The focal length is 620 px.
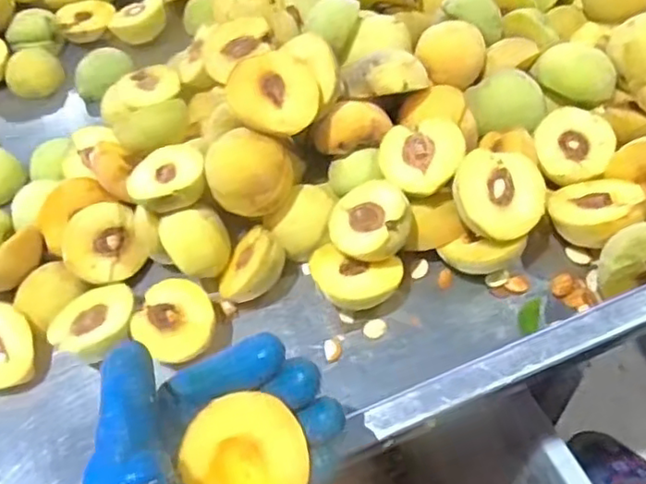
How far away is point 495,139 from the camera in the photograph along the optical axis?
1.546 ft

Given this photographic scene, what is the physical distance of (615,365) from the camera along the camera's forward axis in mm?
822

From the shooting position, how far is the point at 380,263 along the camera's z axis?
0.43 m

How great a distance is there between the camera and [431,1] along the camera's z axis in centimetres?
56.9

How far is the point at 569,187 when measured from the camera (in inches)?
18.08

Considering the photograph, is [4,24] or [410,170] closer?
[410,170]

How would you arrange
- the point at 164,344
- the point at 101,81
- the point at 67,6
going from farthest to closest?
1. the point at 67,6
2. the point at 101,81
3. the point at 164,344

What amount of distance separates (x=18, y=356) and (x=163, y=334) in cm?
10.8

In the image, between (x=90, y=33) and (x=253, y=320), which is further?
(x=90, y=33)

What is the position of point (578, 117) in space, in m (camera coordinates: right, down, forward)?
(0.190, -0.093, 0.476)

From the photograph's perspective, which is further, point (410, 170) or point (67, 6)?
point (67, 6)

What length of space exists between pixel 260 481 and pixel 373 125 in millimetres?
271

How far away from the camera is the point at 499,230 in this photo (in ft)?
1.33

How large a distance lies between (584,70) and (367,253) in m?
0.22

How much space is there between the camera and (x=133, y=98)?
548mm

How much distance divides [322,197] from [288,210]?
1.29 inches

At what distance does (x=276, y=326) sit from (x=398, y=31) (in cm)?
25.4

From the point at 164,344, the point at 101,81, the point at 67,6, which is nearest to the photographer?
the point at 164,344

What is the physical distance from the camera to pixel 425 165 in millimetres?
429

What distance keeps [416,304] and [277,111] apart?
164 mm

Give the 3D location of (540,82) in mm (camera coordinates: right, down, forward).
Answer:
(169, -125, 497)

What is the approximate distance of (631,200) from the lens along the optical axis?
427mm

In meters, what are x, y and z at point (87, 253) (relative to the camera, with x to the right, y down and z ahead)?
(-0.172, 0.008, 0.447)
